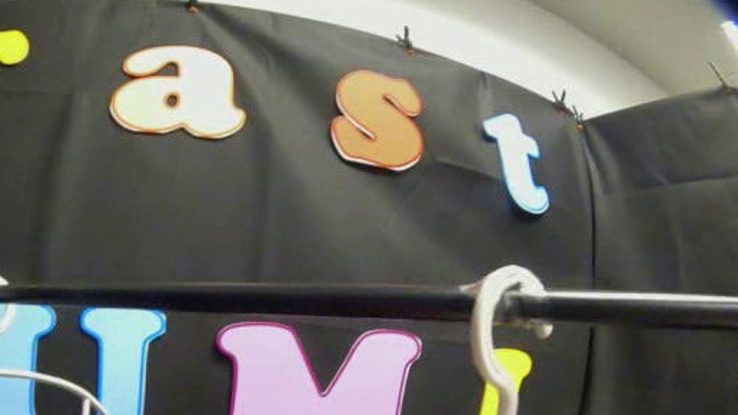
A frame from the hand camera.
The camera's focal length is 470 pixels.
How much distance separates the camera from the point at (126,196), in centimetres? It's about 67.1 centimetres away.
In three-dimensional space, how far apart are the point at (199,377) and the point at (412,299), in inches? My estimate is 21.0 inches.
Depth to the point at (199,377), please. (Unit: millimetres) About 611 millimetres from the camera.
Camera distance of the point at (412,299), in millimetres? The depth is 220 millimetres.
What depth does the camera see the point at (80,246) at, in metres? The point at (80,246) sits about 0.607 metres away.
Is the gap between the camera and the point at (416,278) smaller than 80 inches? Yes
